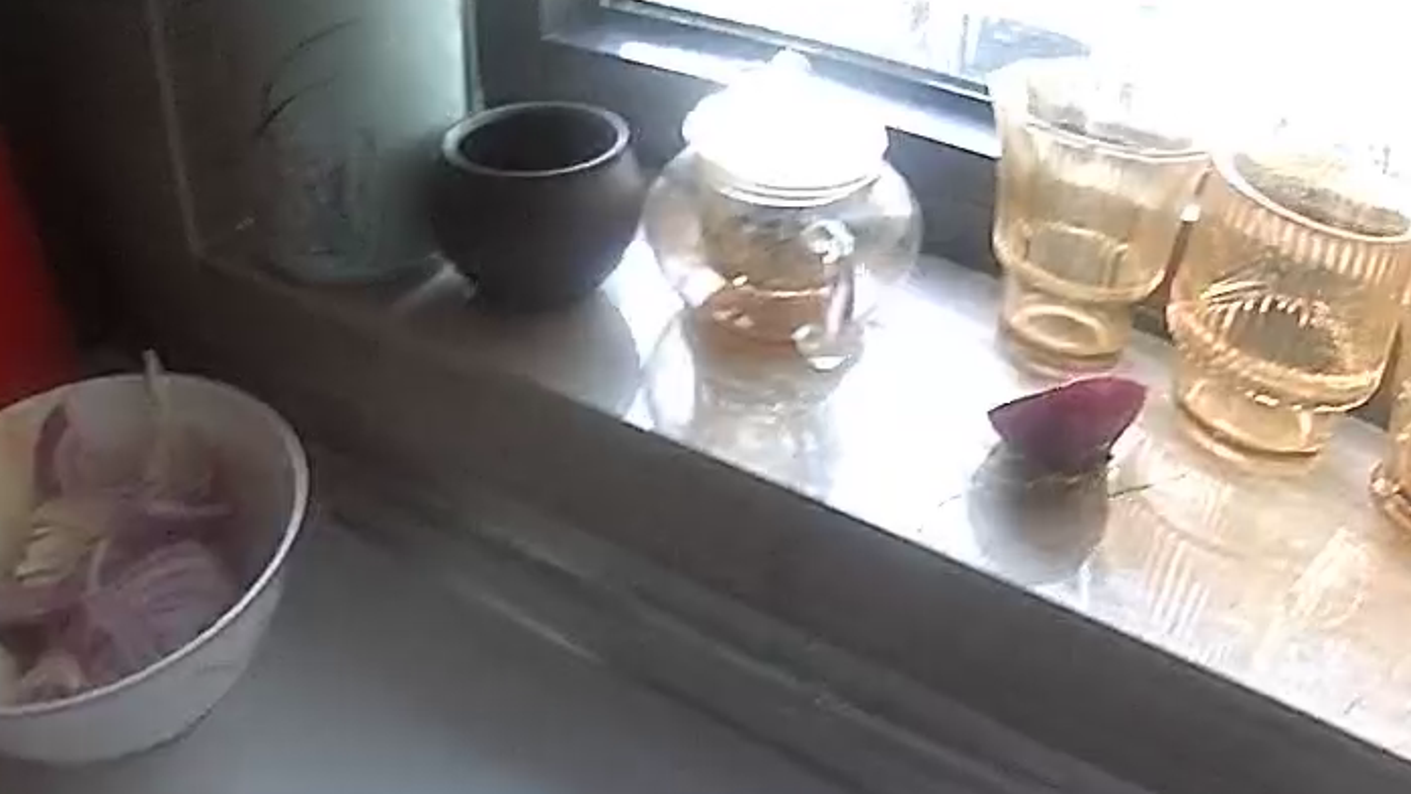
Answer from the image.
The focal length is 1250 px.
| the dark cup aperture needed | 2.7 inches |
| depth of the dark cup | 15.1 inches |
